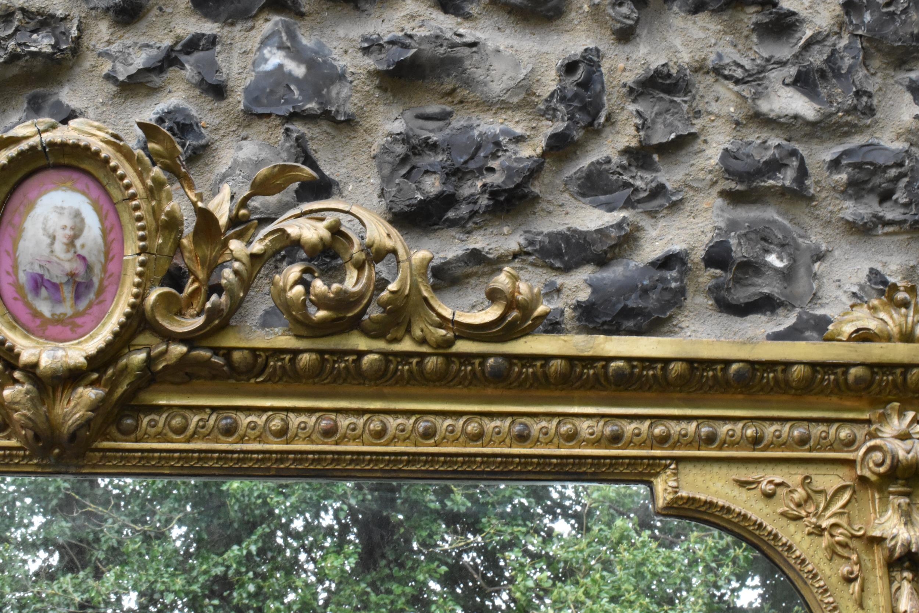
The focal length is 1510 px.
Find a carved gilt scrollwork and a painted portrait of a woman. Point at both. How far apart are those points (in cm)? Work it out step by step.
Carved gilt scrollwork: at (325, 299), depth ≈ 102.0 cm
Painted portrait of a woman: at (61, 253), depth ≈ 103.0 cm
Gap in the image plane ≈ 18.4 cm
Depth gap = 103.0 − 102.0 = 1.0 cm
Distance = √(gap in the image plane² + depth gap²) = √(18.4² + 1.0²) = 18.4 cm
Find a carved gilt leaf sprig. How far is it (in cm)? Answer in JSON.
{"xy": [819, 518], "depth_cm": 105.5}
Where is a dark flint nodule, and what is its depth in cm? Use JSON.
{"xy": [449, 61], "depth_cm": 111.3}
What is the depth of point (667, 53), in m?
1.132
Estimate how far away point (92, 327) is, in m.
1.026
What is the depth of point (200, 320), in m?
1.019
